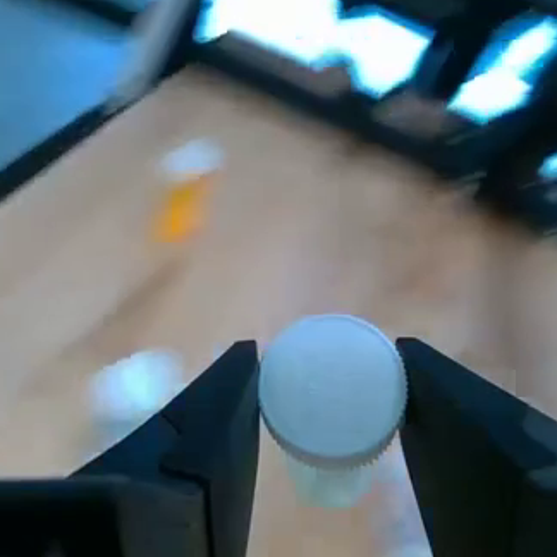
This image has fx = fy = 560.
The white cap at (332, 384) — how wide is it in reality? 2.4 cm
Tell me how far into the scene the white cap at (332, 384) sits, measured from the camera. 9.1 cm
